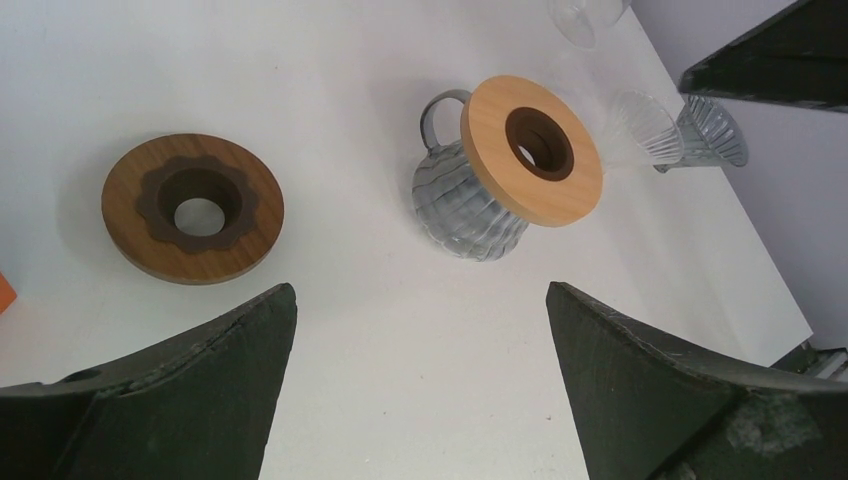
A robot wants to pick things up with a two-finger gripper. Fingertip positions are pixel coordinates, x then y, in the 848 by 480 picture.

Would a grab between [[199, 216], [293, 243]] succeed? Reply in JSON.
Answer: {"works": true}

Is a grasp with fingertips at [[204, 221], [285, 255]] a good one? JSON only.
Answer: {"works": true}

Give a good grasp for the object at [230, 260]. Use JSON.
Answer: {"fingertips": [[83, 209], [197, 216]]}

